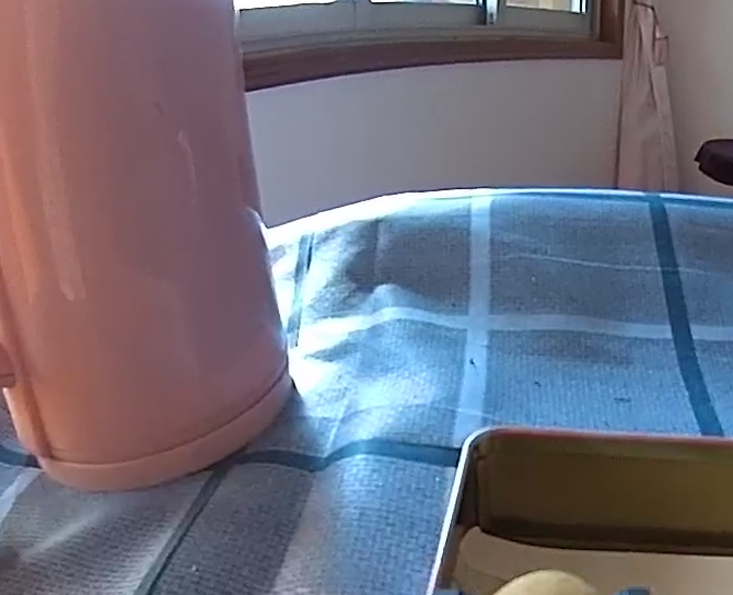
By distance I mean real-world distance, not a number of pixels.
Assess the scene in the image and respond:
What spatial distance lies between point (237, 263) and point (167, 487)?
96 millimetres

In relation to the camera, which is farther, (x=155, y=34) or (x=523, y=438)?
(x=155, y=34)

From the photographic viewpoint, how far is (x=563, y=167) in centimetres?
205.4

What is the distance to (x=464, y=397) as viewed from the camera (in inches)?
11.14

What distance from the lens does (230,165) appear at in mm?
279

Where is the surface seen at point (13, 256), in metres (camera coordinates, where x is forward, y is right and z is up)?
(0.237, -0.139, 0.023)

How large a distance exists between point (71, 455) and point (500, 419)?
0.184 m

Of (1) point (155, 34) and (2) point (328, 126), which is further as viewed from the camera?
(2) point (328, 126)

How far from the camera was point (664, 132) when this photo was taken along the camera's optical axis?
7.210 feet

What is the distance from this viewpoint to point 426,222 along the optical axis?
380mm

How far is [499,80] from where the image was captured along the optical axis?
1697 millimetres

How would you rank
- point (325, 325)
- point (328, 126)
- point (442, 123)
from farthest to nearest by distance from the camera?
1. point (442, 123)
2. point (328, 126)
3. point (325, 325)

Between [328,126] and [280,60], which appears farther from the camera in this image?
[328,126]

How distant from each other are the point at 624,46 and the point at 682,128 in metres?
0.436

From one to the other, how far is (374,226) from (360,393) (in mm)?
118

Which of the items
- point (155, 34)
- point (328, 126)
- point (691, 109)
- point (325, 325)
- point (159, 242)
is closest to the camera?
point (155, 34)

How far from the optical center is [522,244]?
359 millimetres

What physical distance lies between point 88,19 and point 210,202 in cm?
9.4

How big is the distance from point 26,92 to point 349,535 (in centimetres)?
19.9

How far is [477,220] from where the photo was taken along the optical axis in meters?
0.373

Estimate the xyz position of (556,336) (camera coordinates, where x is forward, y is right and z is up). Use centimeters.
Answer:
(32.0, 9.3, -1.8)

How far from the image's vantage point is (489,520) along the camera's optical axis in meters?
0.203

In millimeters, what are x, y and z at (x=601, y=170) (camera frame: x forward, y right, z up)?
(2241, 798, 472)
